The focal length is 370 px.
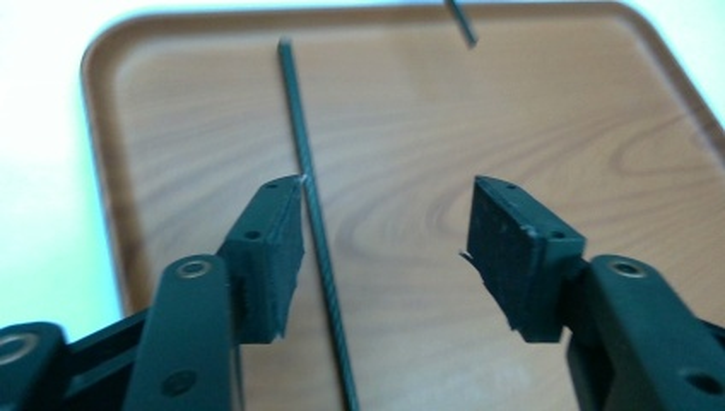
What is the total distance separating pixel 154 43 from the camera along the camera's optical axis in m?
0.16

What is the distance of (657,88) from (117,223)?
1.161 ft

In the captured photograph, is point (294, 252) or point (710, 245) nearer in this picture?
point (294, 252)

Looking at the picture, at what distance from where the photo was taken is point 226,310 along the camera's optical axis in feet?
0.20

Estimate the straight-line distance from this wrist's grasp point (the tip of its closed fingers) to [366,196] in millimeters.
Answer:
60

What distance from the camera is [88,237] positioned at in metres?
0.13

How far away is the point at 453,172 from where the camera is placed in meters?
0.19

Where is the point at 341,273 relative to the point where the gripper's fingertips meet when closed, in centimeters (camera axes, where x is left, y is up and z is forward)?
(1.9, -2.6, 4.3)

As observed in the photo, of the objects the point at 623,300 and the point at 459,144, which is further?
the point at 459,144

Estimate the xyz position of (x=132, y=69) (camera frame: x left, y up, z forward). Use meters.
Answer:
(0.098, 0.058, 0.157)

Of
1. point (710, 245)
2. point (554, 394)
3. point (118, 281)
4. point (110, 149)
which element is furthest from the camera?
point (710, 245)

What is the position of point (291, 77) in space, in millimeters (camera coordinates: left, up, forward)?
(34, 61, 178)

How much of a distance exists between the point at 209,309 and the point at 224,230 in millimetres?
89

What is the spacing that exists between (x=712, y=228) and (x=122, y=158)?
33.7cm

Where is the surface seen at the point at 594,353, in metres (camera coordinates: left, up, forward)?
(-0.044, -0.028, 0.070)

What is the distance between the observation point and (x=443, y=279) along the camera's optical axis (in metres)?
0.17

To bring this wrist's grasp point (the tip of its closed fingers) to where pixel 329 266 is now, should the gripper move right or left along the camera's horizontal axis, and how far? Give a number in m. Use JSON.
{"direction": "left", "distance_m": 0.024}

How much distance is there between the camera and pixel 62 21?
155mm

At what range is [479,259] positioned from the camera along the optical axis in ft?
0.35

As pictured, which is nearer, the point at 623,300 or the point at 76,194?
the point at 623,300

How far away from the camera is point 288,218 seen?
8.8cm

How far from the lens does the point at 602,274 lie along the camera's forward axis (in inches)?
2.76

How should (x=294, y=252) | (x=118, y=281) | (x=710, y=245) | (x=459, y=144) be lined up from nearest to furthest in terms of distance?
(x=294, y=252) < (x=118, y=281) < (x=459, y=144) < (x=710, y=245)

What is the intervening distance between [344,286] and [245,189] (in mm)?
58

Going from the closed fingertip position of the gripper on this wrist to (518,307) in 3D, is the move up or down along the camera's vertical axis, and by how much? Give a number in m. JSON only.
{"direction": "down", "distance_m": 0.021}

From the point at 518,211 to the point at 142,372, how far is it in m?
0.08

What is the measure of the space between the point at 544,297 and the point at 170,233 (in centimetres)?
12.7
